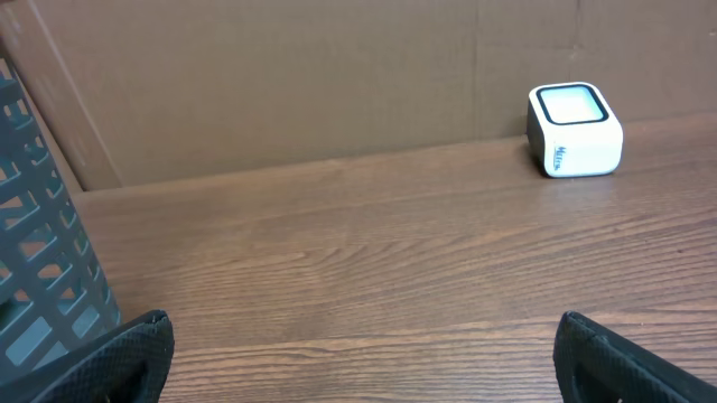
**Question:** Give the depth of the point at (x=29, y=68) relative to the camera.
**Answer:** 23.6 inches

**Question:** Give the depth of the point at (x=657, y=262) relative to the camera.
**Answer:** 12.7 inches

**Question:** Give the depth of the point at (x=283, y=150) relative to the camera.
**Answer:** 25.5 inches

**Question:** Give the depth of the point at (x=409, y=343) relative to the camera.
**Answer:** 11.3 inches

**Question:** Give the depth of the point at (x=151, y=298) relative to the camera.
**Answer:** 14.9 inches

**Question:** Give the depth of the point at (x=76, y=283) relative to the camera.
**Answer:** 10.4 inches

